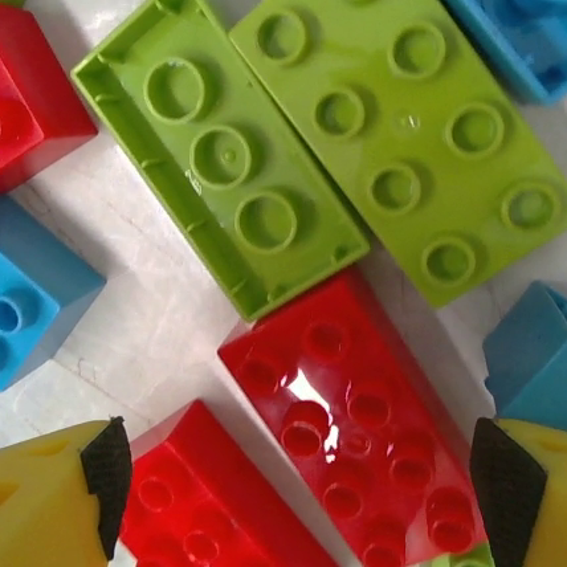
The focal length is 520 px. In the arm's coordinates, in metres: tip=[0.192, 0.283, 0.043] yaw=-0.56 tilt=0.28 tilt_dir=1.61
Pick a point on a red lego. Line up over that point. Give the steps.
Red lego: pixel (327, 371)
Where the gripper would land: (312, 408)
Offset right in the image ≈ 0.003 m
Offset up in the image ≈ 0.008 m
Image right, in the arm's axes = (cos(yaw), sin(yaw)) = (cos(-0.56), sin(-0.56)) = (0.847, -0.531)
Image up, in the arm's axes = (-sin(yaw), cos(yaw)) = (0.531, 0.847)
Move = offset right × image right + offset up × image up = 0.003 × (0.847, -0.531) + 0.008 × (0.531, 0.847) = (0.007, 0.005) m
Goal = tip + move = (0.192, 0.283) + (0.007, 0.005) = (0.199, 0.288) m
Length of the move = √(0.007² + 0.005²) = 0.009 m
Already lined up (within 0.02 m)? 0.009 < 0.02, so yes
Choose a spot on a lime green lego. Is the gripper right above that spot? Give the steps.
Lime green lego: pixel (354, 44)
Where the gripper would land: (312, 408)
Offset right in the image ≈ 0.009 m
Offset up in the image ≈ 0.069 m
Image right, in the arm's axes = (cos(yaw), sin(yaw)) = (cos(-0.56), sin(-0.56)) = (0.847, -0.531)
Image up, in the arm's axes = (-sin(yaw), cos(yaw)) = (0.531, 0.847)
Move = offset right × image right + offset up × image up = 0.009 × (0.847, -0.531) + 0.069 × (0.531, 0.847) = (0.044, 0.054) m
Goal = tip + move = (0.192, 0.283) + (0.044, 0.054) = (0.236, 0.337) m
Length of the move = √(0.044² + 0.054²) = 0.070 m
Lined up (within 0.02 m)? 0.070 ≥ 0.02, so no
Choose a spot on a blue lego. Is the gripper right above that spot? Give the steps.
Blue lego: pixel (551, 3)
Where the gripper would land: (312, 408)
Offset right in the image ≈ 0.039 m
Offset up in the image ≈ 0.074 m
Image right, in the arm's axes = (cos(yaw), sin(yaw)) = (cos(-0.56), sin(-0.56)) = (0.847, -0.531)
Image up, in the arm's axes = (-sin(yaw), cos(yaw)) = (0.531, 0.847)
Move = offset right × image right + offset up × image up = 0.039 × (0.847, -0.531) + 0.074 × (0.531, 0.847) = (0.072, 0.042) m
Goal = tip + move = (0.192, 0.283) + (0.072, 0.042) = (0.264, 0.325) m
Length of the move = √(0.072² + 0.042²) = 0.083 m
Lined up (within 0.02 m)? 0.083 ≥ 0.02, so no
